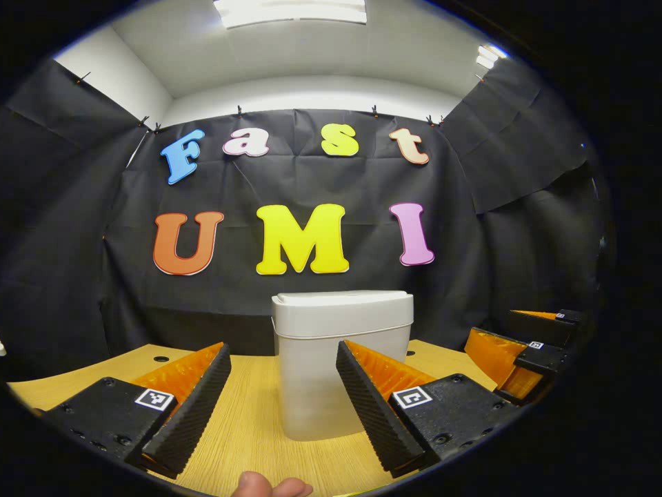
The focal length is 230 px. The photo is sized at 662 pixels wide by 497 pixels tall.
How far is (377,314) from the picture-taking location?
0.24 meters

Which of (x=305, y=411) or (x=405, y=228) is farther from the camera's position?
(x=405, y=228)

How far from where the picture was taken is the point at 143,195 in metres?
0.68

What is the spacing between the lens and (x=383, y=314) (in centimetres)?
24.2

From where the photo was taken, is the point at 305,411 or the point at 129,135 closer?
the point at 305,411

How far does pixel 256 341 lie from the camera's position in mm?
676

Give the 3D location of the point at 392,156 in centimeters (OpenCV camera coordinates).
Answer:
(32.0, -50.1, 96.4)

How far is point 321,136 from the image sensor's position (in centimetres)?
95.7

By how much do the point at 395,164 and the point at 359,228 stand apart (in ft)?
1.36

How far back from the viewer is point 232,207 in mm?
807

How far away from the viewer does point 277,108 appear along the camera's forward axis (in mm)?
999

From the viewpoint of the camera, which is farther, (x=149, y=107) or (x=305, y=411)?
(x=149, y=107)

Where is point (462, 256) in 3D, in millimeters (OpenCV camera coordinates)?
(605, 35, 876)

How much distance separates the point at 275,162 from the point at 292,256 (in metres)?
0.48

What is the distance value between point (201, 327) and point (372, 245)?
736mm

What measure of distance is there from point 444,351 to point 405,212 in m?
0.63

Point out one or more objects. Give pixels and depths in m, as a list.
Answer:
- nearby bin (313, 371): 0.219 m
- desk (255, 414): 0.295 m

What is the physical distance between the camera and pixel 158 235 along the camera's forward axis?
68.6 cm
